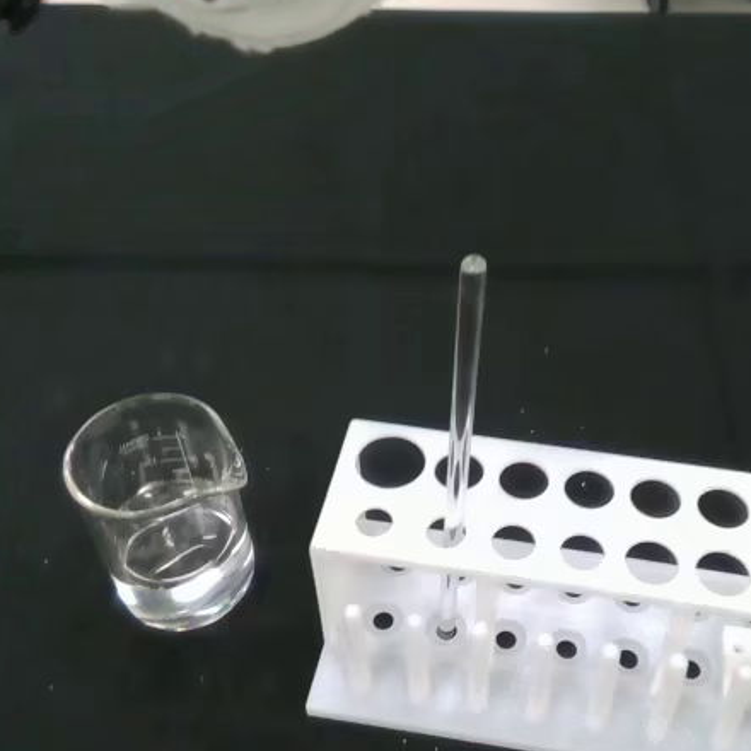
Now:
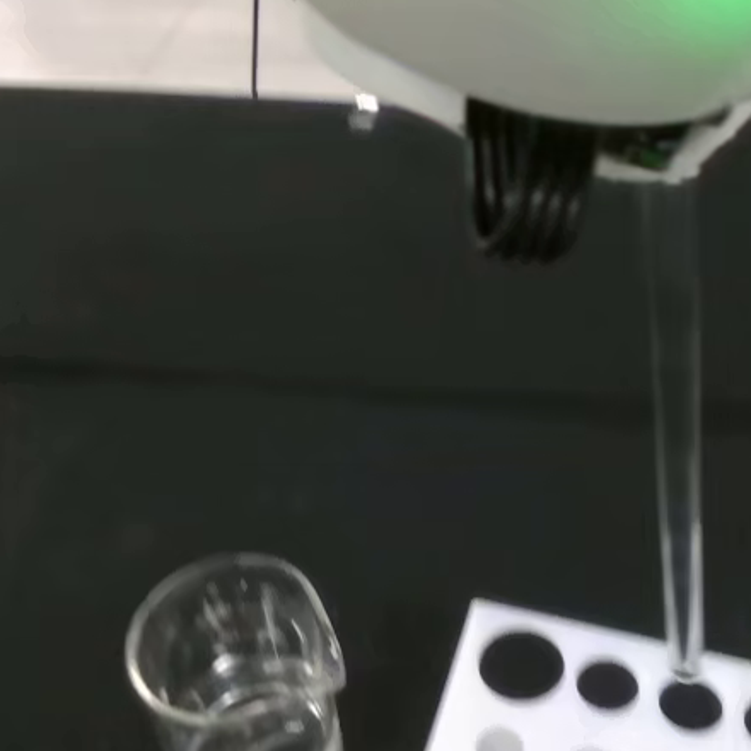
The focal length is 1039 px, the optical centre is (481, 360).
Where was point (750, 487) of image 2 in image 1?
[592, 331]
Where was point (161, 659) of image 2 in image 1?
[93, 478]
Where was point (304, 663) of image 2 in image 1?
[215, 482]
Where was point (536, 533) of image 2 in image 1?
[412, 378]
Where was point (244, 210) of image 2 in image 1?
[132, 109]
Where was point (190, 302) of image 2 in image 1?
[88, 196]
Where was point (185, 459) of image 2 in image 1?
[96, 333]
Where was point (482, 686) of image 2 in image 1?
[359, 480]
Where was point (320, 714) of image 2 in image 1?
[229, 516]
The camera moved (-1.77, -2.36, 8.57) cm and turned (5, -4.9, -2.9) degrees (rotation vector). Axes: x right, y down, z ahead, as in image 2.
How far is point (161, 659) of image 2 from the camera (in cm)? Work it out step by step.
In image 1: (93, 478)
Lens distortion: small
With the camera's turn undone = (93, 478) rotated by (-5, 4.9, 2.9) degrees = (180, 549)
Disparity in y = 549 − 659 = -110 px
Pixels from centre = 549 − 360 = 189 px
Depth = (focal length × move down − pixels from centre × move ahead) ÷ disparity = (1039 × (-2.36) − 189 × 8.57) ÷ (-110) = (-2452.04 − 1619.73) ÷ (-110) = -4071.77 ÷ (-110) = 37.0 cm
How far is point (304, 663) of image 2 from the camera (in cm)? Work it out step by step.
In image 1: (215, 482)
Lens distortion: small
With the camera's turn undone = (215, 482) rotated by (-5, 4.9, 2.9) degrees = (297, 561)
Disparity in y = 561 − 663 = -102 px
Pixels from centre = 561 − 360 = 201 px
Depth = (focal length × move down − pixels from centre × move ahead) ÷ disparity = (1039 × (-2.36) − 201 × 8.57) ÷ (-102) = (-2452.04 − 1722.57) ÷ (-102) = -4174.61 ÷ (-102) = 40.9 cm
